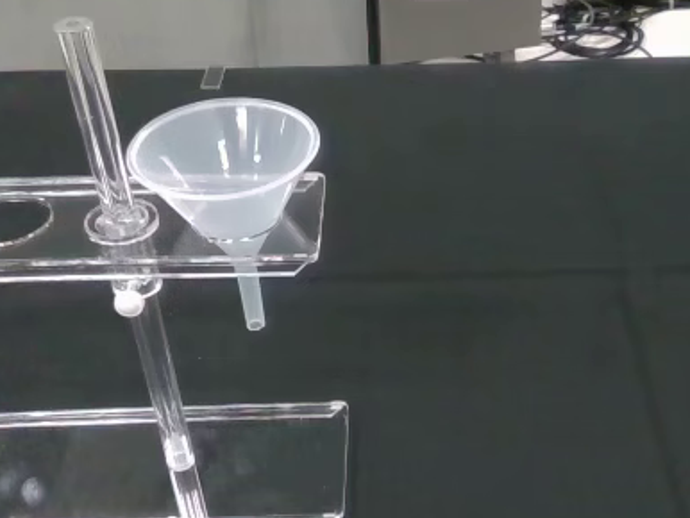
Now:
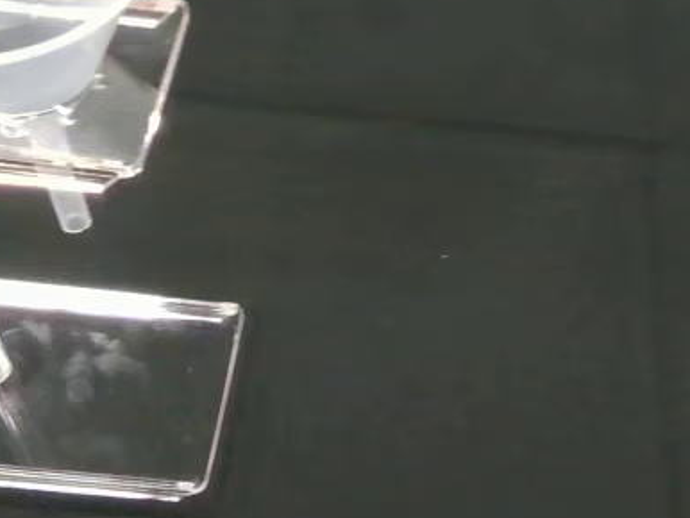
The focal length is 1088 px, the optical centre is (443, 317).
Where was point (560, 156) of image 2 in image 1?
[556, 286]
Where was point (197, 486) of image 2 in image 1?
[337, 515]
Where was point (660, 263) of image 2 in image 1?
[640, 345]
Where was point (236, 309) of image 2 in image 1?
[343, 405]
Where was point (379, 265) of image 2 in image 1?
[439, 368]
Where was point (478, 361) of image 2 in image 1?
[521, 420]
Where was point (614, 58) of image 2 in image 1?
[583, 220]
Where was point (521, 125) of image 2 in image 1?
[524, 270]
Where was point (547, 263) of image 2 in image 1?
[559, 354]
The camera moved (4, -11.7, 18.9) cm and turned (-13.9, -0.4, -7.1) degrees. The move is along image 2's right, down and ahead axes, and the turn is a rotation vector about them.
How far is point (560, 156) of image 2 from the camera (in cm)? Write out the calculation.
Same point in image 1: (556, 286)
Lens distortion: small
With the camera's turn undone = (556, 286) rotated by (13.9, 0.4, 7.1) degrees = (588, 31)
Shift in y = 31 − 156 = -125 px
Pixels from centre = 31 − 317 = -286 px
Depth = (focal length × move down − pixels from centre × move ahead) / shift = (1088 × (-11.7) − (-286) × 18.9) / (-125) = (-12729.6 − (-5405.4)) / (-125) = -7324.2 / (-125) = 58.6 cm
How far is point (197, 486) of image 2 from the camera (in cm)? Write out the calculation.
Same point in image 1: (337, 515)
Lens distortion: small
With the camera's turn undone = (337, 515) rotated by (13.9, 0.4, 7.1) degrees = (339, 236)
Shift in y = 236 − 486 = -250 px
Pixels from centre = 236 − 317 = -81 px
Depth = (focal length × move down − pixels from centre × move ahead) / shift = (1088 × (-11.7) − (-81) × 18.9) / (-250) = (-12729.6 − (-1530.9)) / (-250) = -11198.7 / (-250) = 44.8 cm
